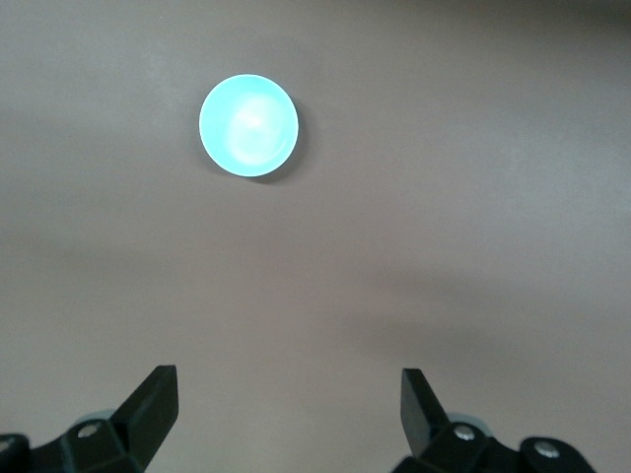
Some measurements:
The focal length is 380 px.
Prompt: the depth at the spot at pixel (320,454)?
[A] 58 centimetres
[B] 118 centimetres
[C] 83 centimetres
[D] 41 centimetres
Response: A

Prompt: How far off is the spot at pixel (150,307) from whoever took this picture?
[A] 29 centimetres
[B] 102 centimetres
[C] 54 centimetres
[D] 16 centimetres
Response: C

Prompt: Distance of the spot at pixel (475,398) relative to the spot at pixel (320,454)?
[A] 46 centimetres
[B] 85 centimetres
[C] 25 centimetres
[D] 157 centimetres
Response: C

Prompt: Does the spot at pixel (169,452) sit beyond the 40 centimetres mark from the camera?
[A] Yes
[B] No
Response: A

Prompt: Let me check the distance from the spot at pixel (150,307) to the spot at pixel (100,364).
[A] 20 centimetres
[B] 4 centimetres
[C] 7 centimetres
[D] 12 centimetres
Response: D

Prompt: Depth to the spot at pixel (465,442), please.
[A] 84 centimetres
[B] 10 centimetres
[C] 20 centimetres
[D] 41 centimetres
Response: B

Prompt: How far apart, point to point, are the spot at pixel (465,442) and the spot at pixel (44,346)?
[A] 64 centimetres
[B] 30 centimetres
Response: A

